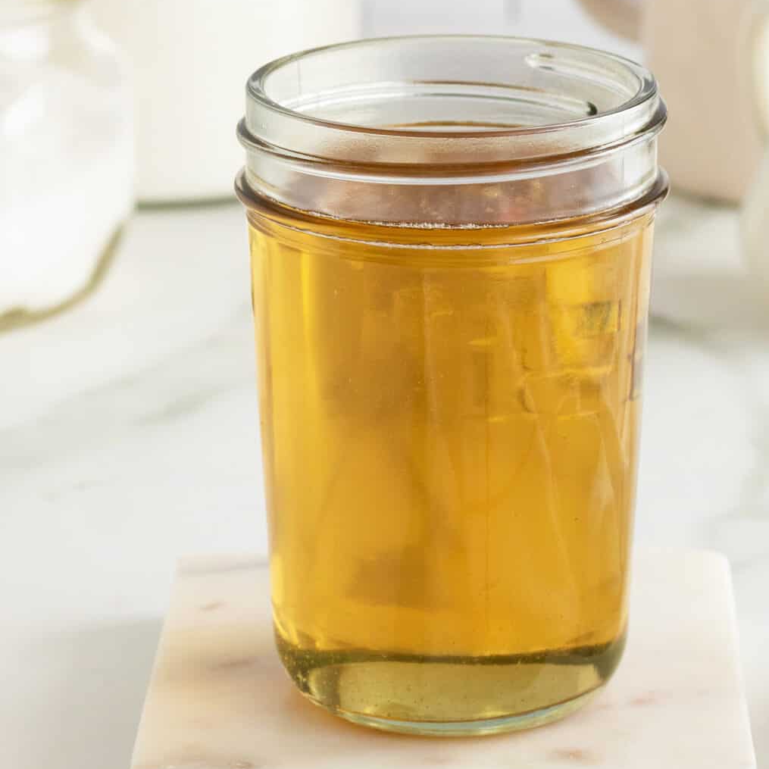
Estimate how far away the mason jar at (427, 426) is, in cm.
60.8
